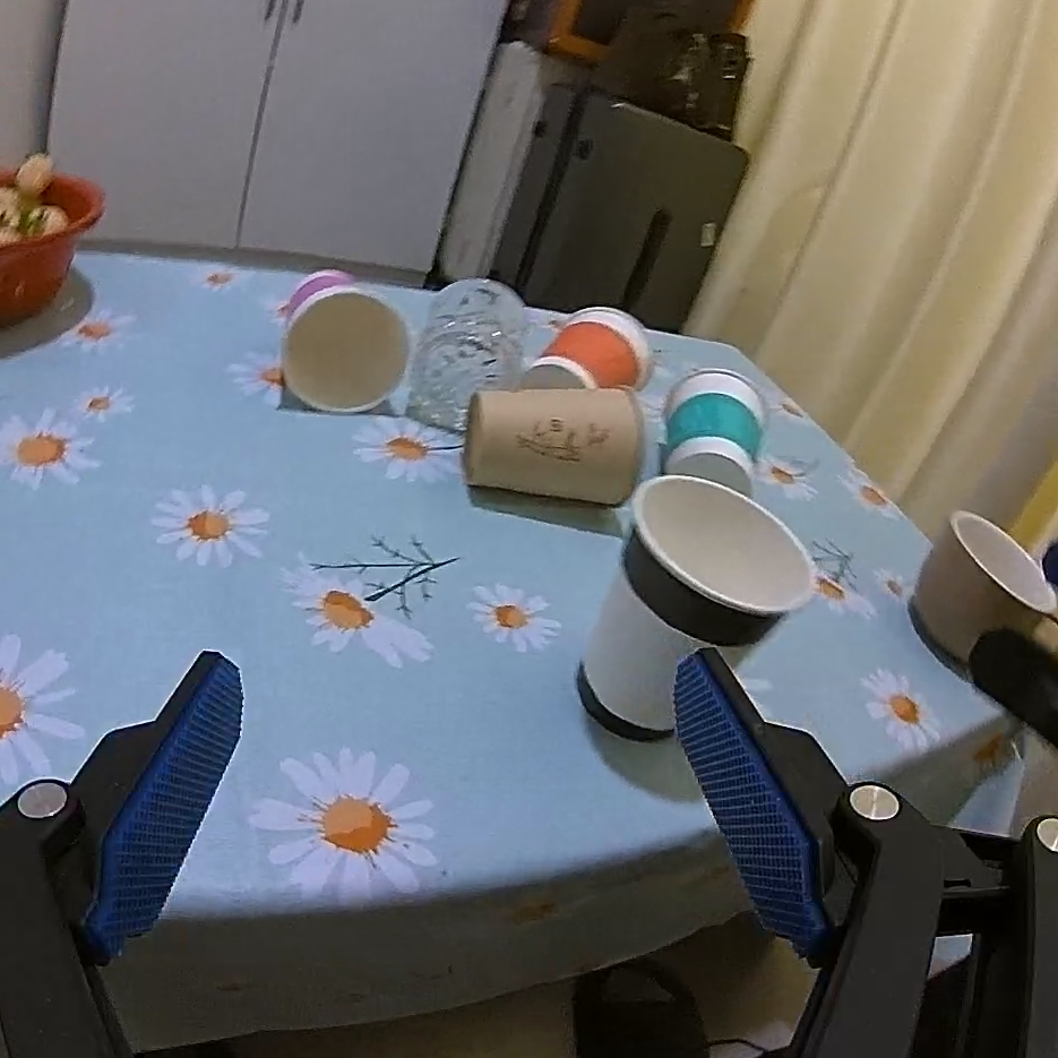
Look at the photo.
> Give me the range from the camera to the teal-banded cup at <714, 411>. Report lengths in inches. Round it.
~16 in.
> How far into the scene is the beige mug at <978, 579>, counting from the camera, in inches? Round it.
~13 in.
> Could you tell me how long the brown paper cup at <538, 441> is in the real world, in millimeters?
~96 mm.
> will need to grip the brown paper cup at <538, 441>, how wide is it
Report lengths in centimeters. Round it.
~6 cm.
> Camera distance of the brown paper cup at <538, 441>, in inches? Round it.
~14 in.
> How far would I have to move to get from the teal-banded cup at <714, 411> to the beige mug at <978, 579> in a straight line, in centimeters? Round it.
~20 cm.
